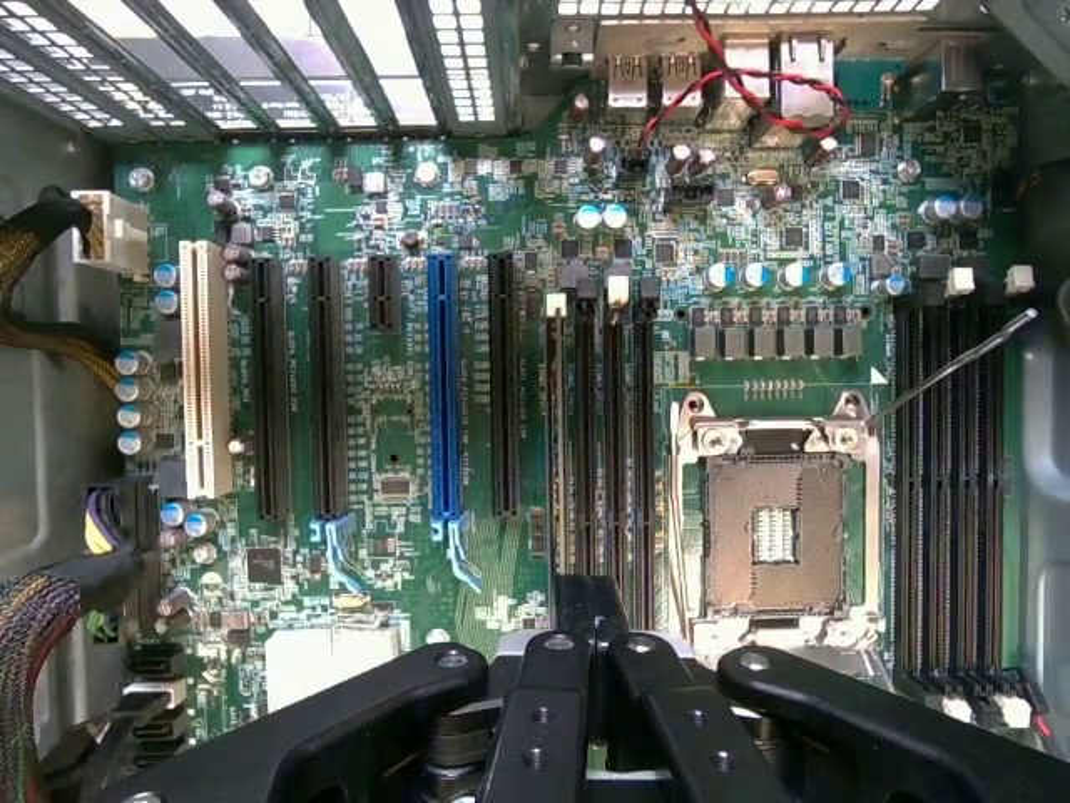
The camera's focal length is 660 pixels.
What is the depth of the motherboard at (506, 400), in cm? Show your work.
True span ~ 31.7 cm
Edge pixels: (126, 427), (1017, 366)
Apparent span = sqrt((1017 - 126)**2 + (427 - 366)**2) = 893 px
Depth = focal length * true span / apparent span = 660 * 31.7 / 893 = 23.4 cm
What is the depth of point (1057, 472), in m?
0.225
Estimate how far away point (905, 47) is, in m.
0.211
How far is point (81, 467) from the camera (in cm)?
21.9
